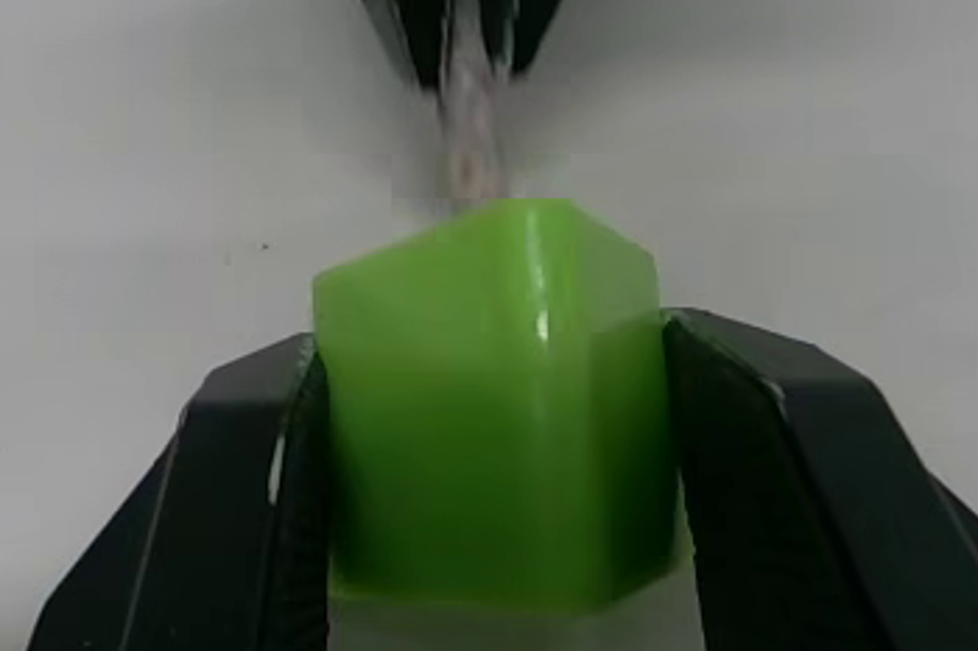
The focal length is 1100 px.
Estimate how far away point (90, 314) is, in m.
0.103
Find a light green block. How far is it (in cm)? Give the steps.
Position in the image: (487, 400)
Opposite edges: (482, 207), (510, 611)
Apparent size = sqrt((510 - 482)^2 + (611 - 207)^2) = 405 px
True size: about 3.0 cm
Depth = focal length * true size / apparent size = 1100 * 3.0 / 405 = 8.1 cm
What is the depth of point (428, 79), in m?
0.094
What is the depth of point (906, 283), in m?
0.106
